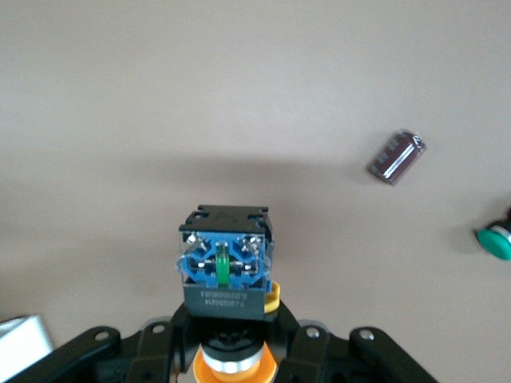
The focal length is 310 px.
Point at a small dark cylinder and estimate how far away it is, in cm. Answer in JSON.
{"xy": [397, 158], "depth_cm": 30.7}
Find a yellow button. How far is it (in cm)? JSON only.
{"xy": [273, 298], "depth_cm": 13.9}
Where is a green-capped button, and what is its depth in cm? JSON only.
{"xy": [496, 240], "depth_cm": 31.8}
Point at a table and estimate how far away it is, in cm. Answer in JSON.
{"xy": [160, 96], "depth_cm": 33.1}
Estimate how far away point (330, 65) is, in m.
0.317
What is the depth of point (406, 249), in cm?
34.8
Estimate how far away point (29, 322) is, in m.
0.373
